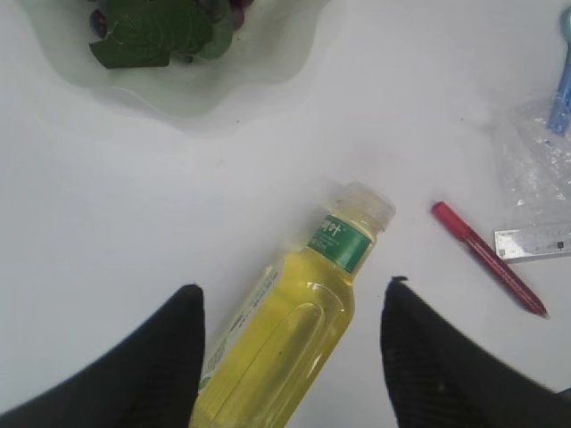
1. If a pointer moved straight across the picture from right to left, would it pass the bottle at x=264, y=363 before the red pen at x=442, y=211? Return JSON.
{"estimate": "no"}
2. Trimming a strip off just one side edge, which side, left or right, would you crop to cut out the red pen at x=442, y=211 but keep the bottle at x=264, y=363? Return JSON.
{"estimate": "right"}
